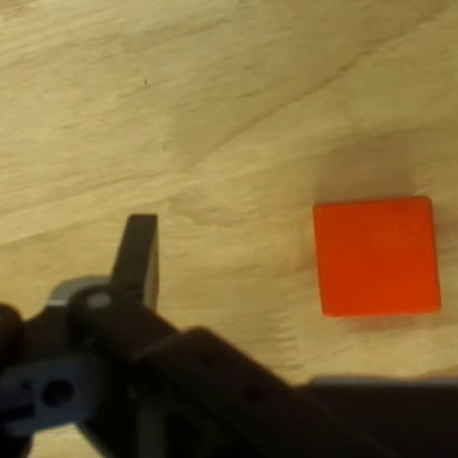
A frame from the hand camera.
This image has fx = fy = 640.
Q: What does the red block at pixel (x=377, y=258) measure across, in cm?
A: 3.3 centimeters
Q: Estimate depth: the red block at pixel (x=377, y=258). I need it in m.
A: 0.177 meters
